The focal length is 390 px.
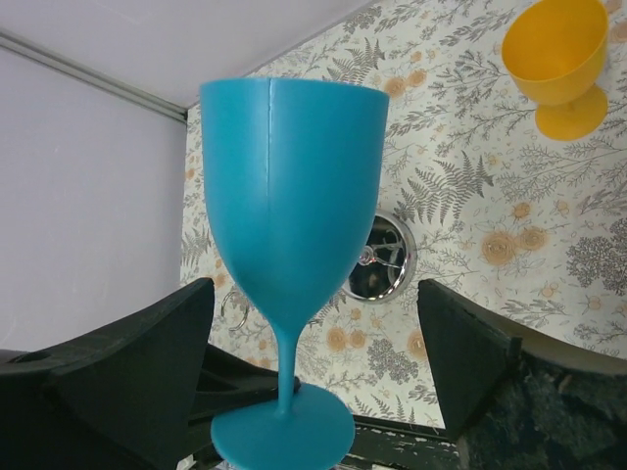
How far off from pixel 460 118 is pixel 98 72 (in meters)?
0.82

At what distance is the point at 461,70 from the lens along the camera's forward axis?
1.858 ft

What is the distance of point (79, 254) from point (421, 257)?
723 mm

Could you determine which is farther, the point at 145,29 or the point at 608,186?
the point at 145,29

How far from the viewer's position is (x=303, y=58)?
0.78m

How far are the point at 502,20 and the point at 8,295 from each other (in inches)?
38.14

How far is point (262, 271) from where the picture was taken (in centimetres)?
16.2

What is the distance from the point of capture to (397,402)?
558 millimetres

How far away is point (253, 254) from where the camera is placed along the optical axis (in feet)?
0.52

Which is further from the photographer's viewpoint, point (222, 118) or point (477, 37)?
point (477, 37)

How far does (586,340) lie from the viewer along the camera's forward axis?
0.43m

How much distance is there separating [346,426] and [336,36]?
0.72 meters

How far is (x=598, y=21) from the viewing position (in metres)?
0.33

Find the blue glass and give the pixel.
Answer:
(289, 196)

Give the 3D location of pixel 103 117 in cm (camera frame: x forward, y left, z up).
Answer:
(91.2, 51.3, 29.4)

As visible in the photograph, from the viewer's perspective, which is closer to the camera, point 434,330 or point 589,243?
point 434,330

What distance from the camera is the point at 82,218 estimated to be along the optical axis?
0.85 meters

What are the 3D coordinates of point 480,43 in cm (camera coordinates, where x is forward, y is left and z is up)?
(55.4, -23.9, 28.6)
